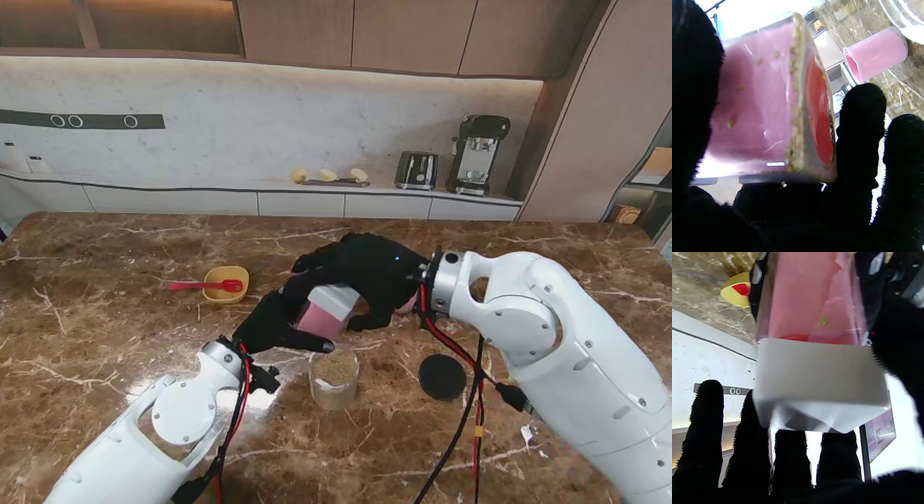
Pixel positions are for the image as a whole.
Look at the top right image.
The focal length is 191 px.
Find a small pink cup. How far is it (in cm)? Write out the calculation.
Location: (875, 54)
Endpoints: (869, 36), (885, 71)
Size in the image = √((885 - 869)² + (71 - 36)²) = 38 px
Physical size ≈ 5.9 cm
Depth = focal length · physical size / size in the image = 191 · 5.9 / 38 = 29.7 cm
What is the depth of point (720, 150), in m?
0.077
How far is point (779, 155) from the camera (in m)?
0.067
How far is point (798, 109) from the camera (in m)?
0.068
